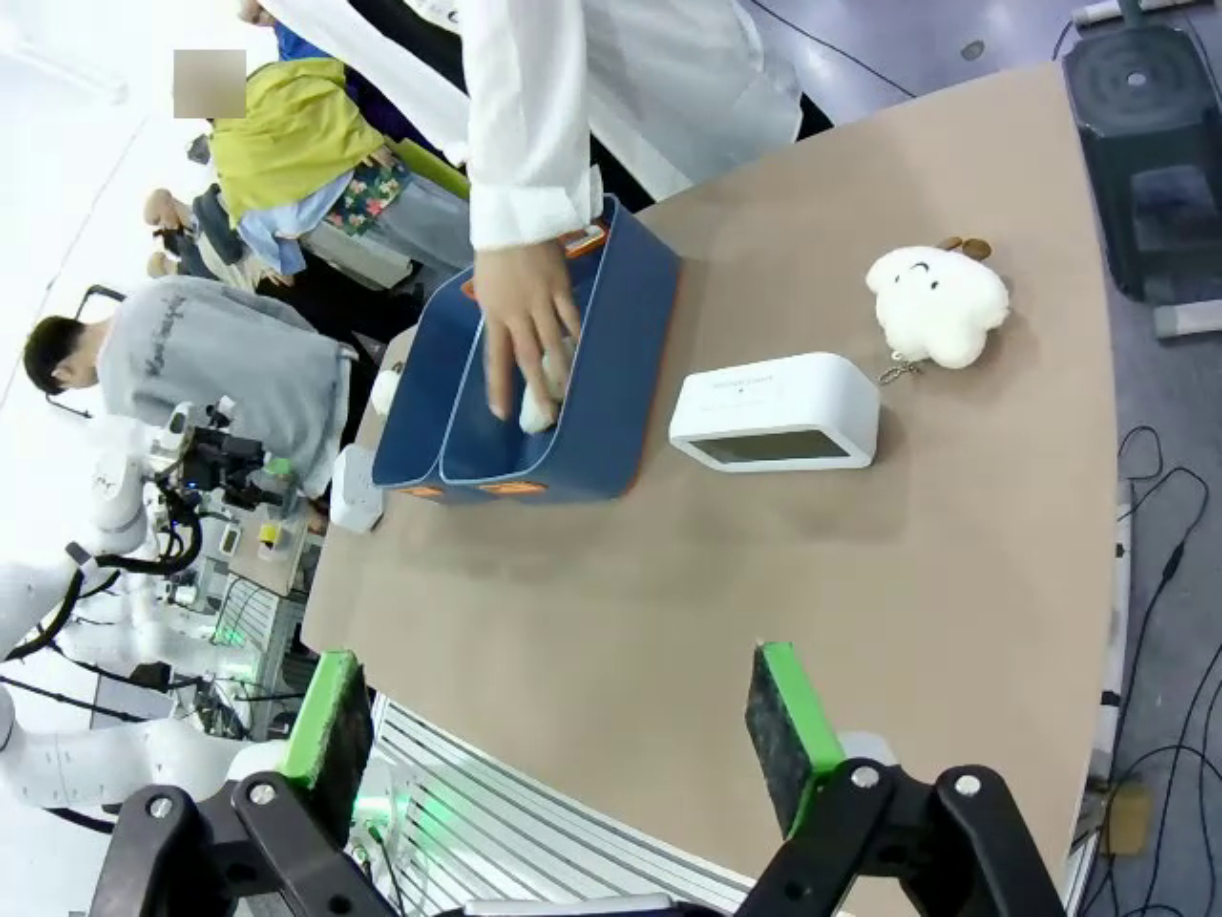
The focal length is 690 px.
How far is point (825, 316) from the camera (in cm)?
49.5
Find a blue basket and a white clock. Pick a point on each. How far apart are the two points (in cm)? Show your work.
Blue basket: pixel (587, 457), depth ≈ 55.4 cm
White clock: pixel (799, 411), depth ≈ 39.1 cm
Offset across the image ≈ 13.1 cm
Depth offset = 55.4 − 39.1 = 16.3 cm
Distance = √(offset across the image² + depth offset²) = √(13.1² + 16.3²) = 20.9 cm
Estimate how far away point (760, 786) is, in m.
0.403
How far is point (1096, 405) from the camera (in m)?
0.318
